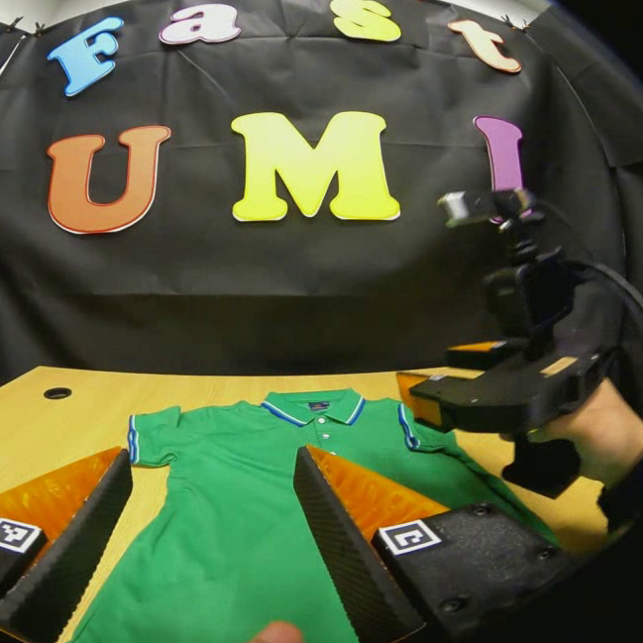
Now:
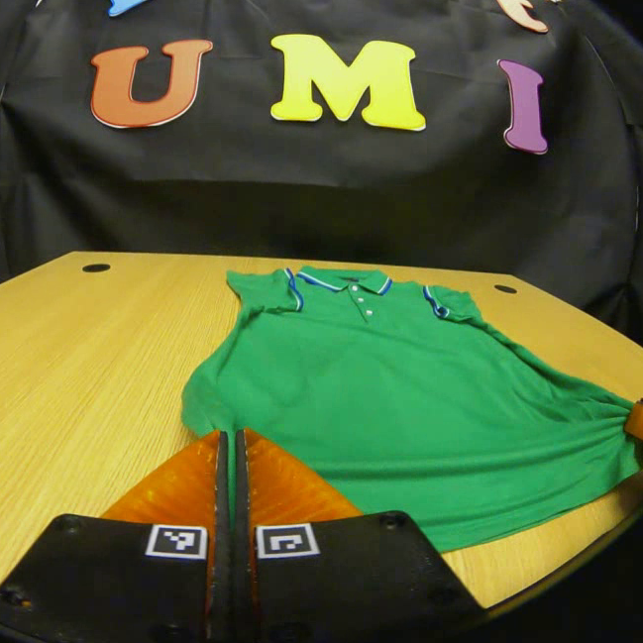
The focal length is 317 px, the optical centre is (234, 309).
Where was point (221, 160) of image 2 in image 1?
[180, 272]
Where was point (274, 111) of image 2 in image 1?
[237, 211]
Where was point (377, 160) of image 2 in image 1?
[349, 261]
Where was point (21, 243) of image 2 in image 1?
out of view
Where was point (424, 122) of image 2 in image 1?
[398, 208]
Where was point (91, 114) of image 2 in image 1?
[49, 216]
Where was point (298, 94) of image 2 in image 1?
[261, 188]
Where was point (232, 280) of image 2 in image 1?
[186, 418]
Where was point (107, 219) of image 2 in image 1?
[70, 336]
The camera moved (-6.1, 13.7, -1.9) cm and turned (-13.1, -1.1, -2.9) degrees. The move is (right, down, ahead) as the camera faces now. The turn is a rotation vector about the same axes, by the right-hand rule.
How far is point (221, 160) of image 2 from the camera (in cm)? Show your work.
Same point in image 1: (180, 272)
Lens distortion: too large to triangulate
Depth by eye: about 61.9 cm
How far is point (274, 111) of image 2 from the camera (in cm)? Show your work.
Same point in image 1: (237, 211)
Lens distortion: too large to triangulate
Depth by eye: about 56.8 cm
